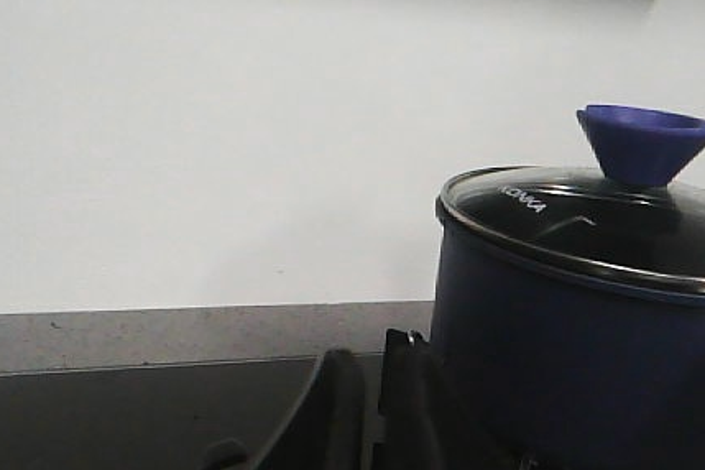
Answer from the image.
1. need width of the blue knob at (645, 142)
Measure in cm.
4.6 cm
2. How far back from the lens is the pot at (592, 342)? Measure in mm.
300 mm
